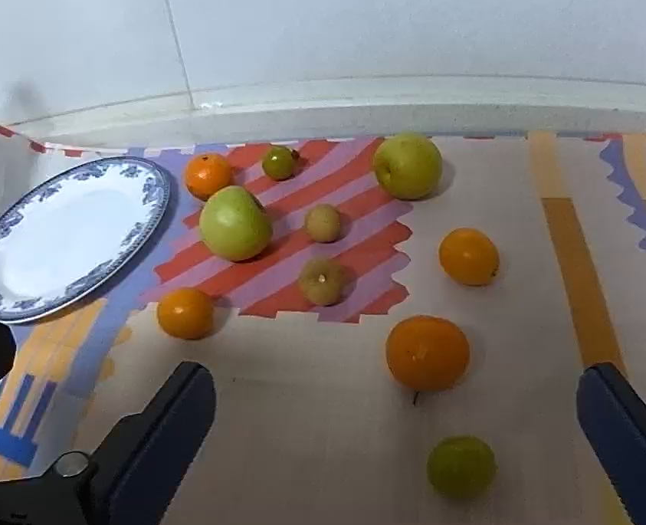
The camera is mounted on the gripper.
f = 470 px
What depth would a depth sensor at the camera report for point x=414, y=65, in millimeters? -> ~367 mm
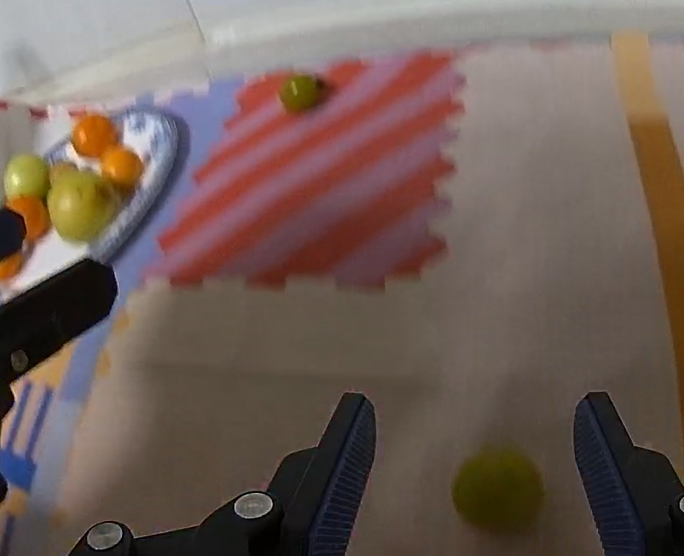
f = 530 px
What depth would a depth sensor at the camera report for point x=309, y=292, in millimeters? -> ~255 mm
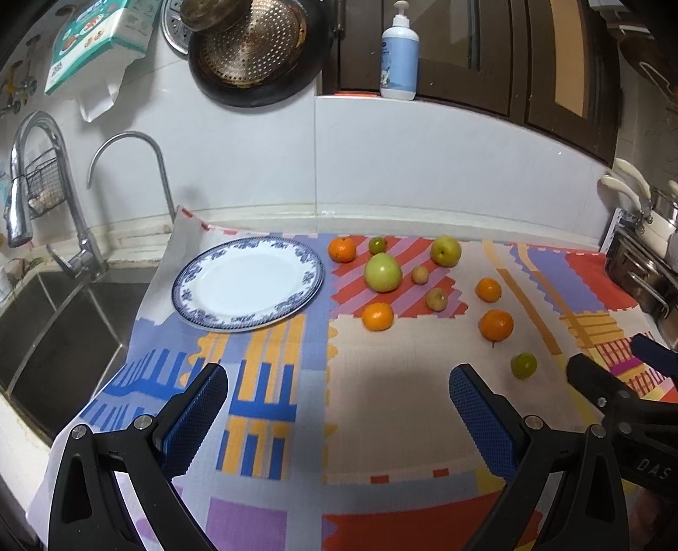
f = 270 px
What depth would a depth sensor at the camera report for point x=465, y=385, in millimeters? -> ~87 mm
